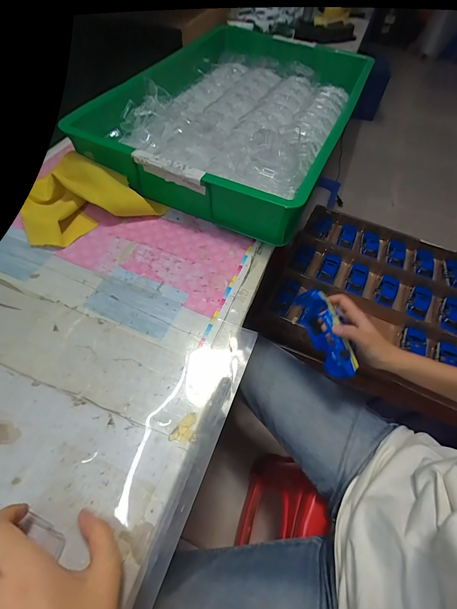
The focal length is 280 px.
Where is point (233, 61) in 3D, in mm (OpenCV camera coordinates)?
(13, -561, 651)

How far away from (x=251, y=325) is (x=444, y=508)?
49.3cm

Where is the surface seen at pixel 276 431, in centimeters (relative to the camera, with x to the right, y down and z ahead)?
(8.7, 23.1, 51.2)

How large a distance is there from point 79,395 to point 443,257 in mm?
1033

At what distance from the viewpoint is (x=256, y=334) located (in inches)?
12.92

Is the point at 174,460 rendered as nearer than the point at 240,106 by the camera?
Yes

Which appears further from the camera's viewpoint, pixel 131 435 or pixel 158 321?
pixel 158 321

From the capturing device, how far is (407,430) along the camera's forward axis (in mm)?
461

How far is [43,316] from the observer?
32.7 centimetres

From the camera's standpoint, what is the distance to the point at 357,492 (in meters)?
0.389

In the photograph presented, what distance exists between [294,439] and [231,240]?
0.350 m

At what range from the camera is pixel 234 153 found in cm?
44.7

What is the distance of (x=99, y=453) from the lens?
0.258m

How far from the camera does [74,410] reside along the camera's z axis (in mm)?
276

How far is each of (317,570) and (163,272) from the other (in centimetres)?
45.1

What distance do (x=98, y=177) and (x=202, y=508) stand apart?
912 mm

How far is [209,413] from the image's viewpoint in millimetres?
283

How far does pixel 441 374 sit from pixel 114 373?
1.346 feet

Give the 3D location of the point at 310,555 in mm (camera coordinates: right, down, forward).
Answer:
(116, 355, 399)

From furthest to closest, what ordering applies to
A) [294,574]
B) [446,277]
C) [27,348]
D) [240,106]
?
[446,277], [240,106], [294,574], [27,348]

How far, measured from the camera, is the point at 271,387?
19.92 inches

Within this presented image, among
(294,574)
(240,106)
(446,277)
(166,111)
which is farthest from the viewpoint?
(446,277)

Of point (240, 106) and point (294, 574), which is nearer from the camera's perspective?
point (294, 574)
